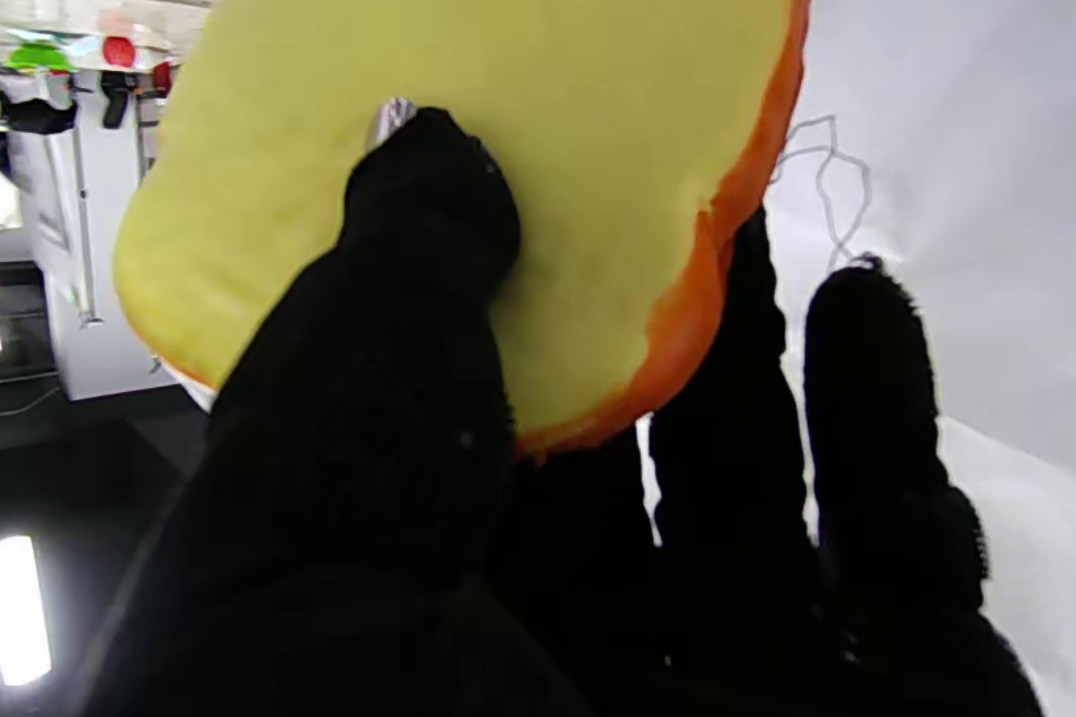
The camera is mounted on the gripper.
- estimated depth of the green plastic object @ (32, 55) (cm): 184.7
